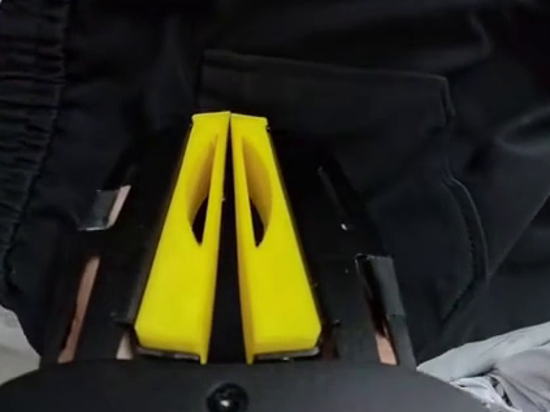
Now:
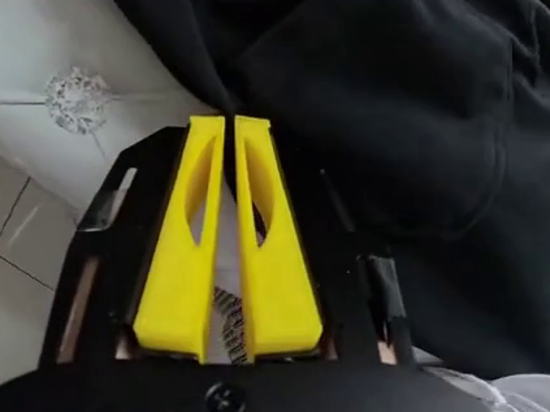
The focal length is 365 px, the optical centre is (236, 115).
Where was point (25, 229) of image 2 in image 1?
hidden
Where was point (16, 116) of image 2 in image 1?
out of view
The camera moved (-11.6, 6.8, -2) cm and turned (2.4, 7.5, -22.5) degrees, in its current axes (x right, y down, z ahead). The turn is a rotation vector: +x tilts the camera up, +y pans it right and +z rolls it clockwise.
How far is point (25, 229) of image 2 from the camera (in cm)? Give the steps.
Same point in image 1: hidden, so can't triangulate
Depth by eye: about 95.9 cm
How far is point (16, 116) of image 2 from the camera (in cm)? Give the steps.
Same point in image 1: out of view, so can't triangulate
Depth by eye: about 17.2 cm
